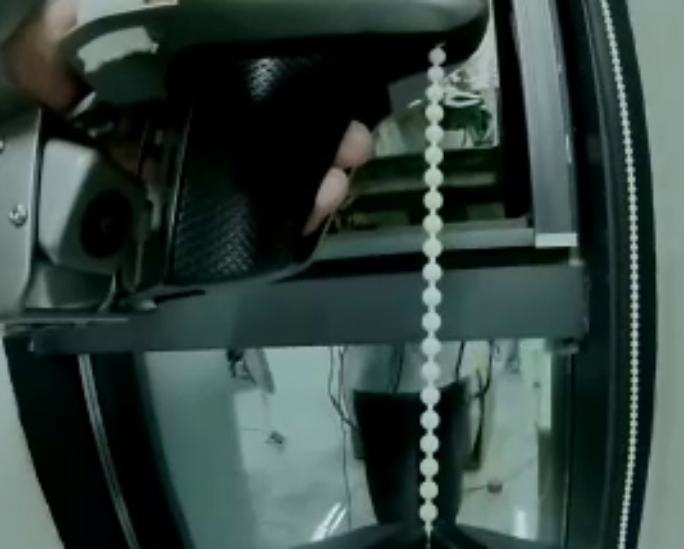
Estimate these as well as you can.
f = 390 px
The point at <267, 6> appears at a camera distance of 9 centimeters.
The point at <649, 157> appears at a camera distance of 21 centimeters.
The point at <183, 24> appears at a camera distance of 9 centimeters.
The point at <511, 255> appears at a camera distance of 29 centimeters.
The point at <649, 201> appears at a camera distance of 21 centimeters.
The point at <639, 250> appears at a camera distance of 21 centimeters.
